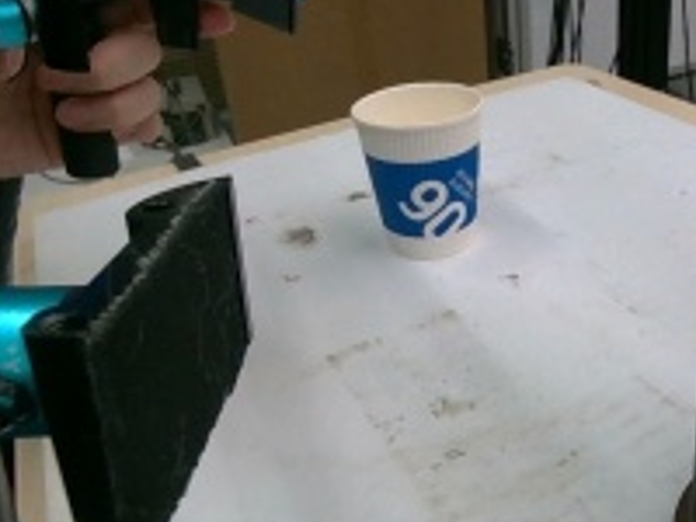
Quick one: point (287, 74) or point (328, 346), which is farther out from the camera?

point (287, 74)

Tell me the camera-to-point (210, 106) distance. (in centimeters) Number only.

235.3

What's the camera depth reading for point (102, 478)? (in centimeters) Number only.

7.6

